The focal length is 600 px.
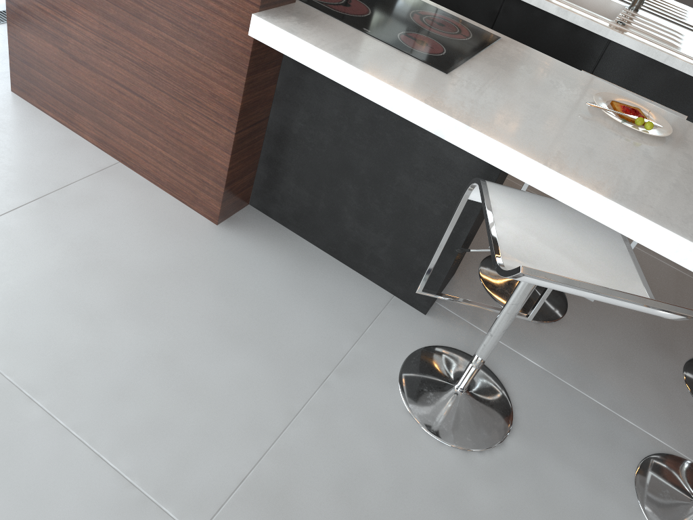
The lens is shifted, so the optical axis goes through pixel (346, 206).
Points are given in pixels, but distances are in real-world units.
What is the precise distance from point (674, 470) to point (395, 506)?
891 millimetres

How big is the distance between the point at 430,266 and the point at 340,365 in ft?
1.26

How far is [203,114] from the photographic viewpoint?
185 centimetres

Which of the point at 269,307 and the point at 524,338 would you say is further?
the point at 524,338

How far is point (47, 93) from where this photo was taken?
220 centimetres

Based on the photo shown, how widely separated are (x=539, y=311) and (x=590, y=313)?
0.24 metres

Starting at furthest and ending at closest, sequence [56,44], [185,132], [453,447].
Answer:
[56,44] → [185,132] → [453,447]

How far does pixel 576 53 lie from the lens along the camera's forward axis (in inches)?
105

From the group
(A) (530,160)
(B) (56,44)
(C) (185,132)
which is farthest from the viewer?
(B) (56,44)

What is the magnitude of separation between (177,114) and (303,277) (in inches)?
26.1

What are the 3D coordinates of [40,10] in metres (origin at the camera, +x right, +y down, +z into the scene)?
(-1.04, -0.67, 2.03)

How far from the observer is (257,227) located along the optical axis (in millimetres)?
2085

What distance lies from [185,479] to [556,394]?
1141 millimetres

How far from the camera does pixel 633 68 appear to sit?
102 inches

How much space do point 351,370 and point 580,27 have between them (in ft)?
6.08

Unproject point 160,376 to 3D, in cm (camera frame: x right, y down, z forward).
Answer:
(-48, 43, 153)

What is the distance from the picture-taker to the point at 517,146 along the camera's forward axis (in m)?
1.39

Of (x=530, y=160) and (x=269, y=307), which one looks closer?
(x=530, y=160)

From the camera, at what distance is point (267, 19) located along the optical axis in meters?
1.57

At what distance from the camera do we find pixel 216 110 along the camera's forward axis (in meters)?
1.82

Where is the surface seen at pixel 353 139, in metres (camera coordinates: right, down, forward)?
(0.02, -0.21, 1.83)

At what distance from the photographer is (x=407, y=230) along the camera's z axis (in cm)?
187

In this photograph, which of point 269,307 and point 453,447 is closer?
point 453,447
